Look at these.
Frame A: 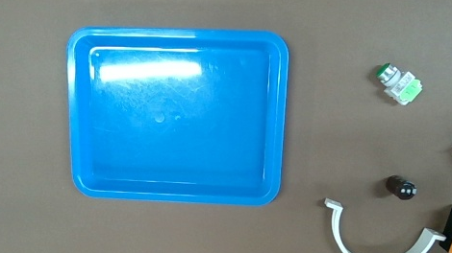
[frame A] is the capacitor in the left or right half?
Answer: right
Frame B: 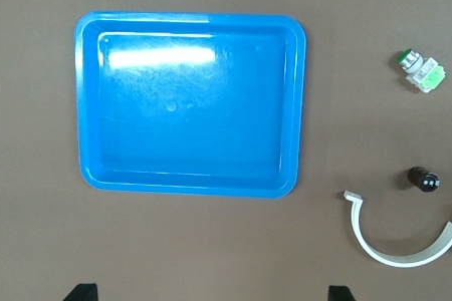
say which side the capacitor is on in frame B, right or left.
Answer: right
